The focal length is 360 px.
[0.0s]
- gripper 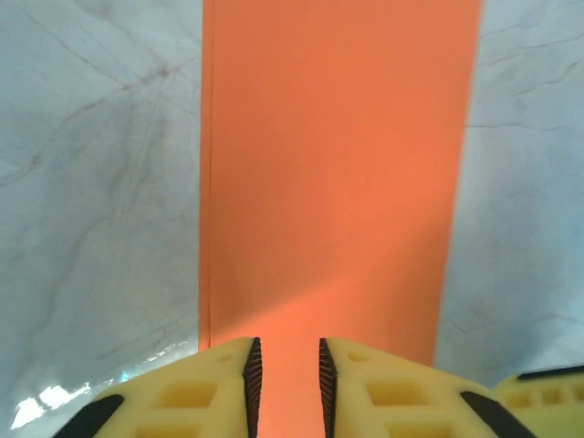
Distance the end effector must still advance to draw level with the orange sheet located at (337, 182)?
About 4.2 centimeters.
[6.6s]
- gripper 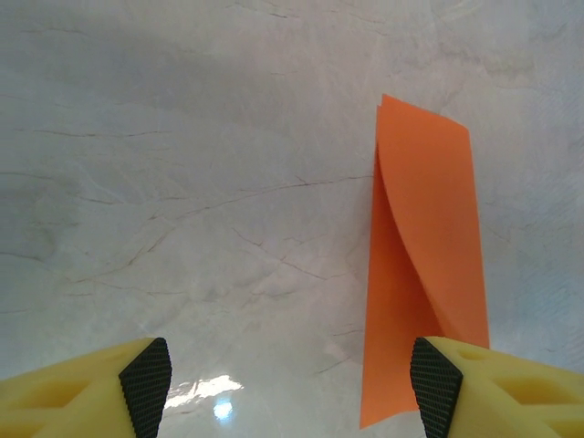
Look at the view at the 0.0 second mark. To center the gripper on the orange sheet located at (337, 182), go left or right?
Should be right.
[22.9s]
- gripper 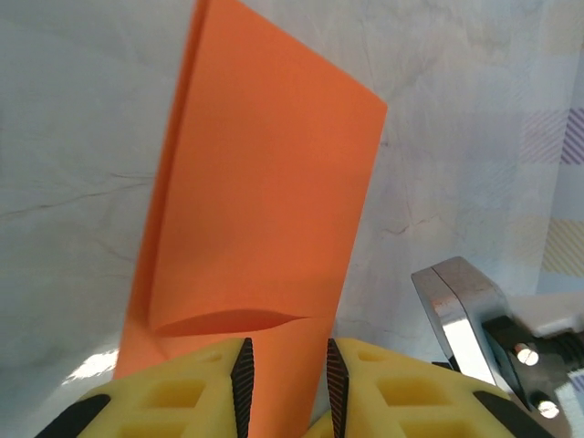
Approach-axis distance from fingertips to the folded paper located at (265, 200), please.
Something like 5.2 centimeters.
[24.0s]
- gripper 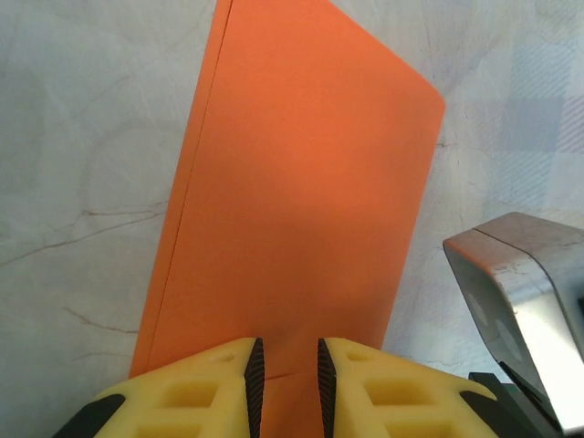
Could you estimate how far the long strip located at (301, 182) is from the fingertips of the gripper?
approx 4.5 centimeters
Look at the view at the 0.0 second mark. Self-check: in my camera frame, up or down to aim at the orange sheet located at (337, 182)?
Needs to go up.
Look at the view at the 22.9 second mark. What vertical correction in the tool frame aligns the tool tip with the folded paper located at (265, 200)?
2.1 centimeters up relative to the gripper axis.
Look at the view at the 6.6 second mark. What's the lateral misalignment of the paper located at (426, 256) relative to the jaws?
For the paper located at (426, 256): 9.3 centimeters right.
